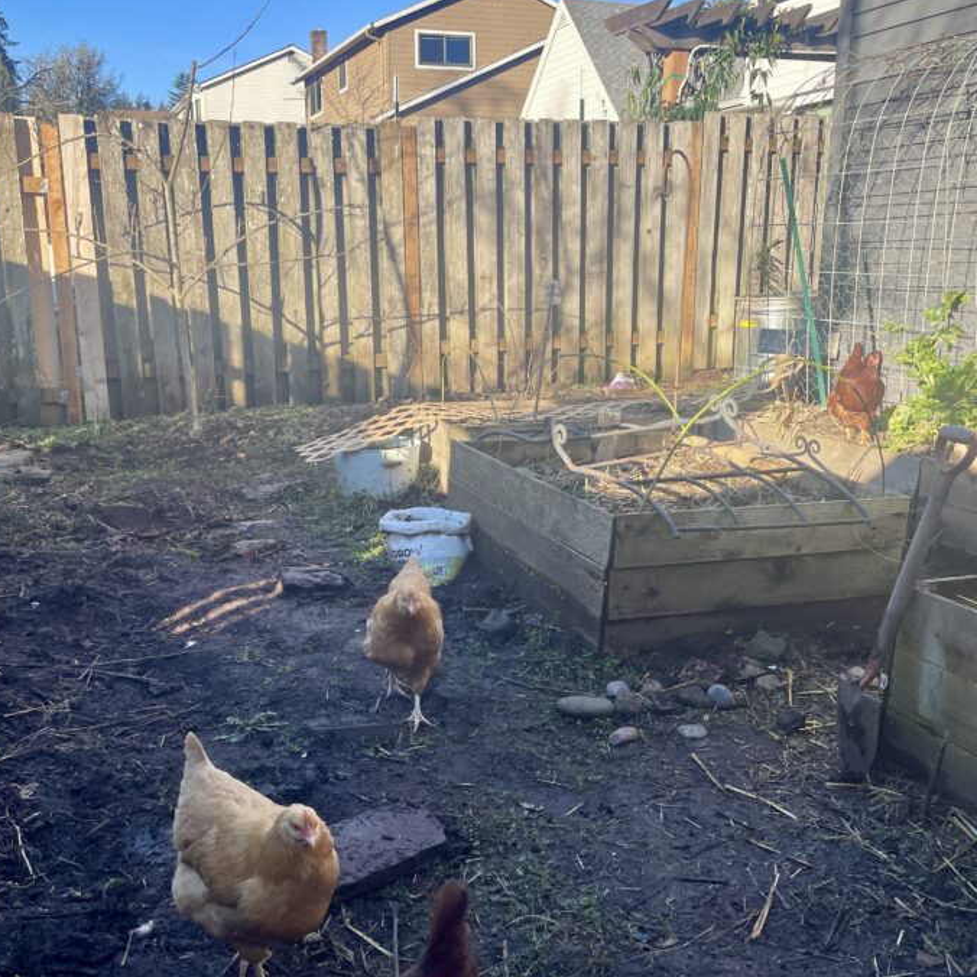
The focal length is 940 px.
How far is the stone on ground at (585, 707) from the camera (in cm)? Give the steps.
Opposite edges: (556, 707), (614, 707)
Real span: about 25.1 cm
Span in pixels = 614 - 556 = 58 px
Depth = focal length * real span / span in pixels = 940 * 25.1 / 58 = 406.8 cm
